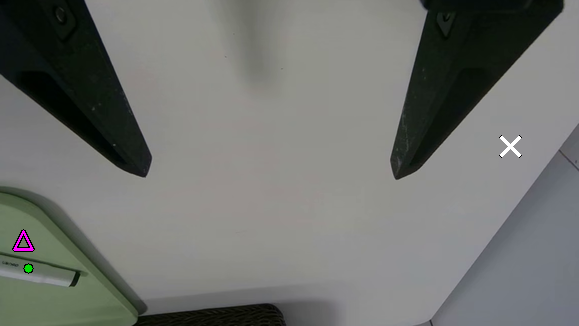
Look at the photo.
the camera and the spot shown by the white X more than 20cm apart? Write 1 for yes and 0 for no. 1
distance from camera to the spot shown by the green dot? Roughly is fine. 31cm
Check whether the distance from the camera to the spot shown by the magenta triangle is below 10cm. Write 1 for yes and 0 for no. 0
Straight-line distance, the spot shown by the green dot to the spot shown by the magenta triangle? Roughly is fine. 4cm
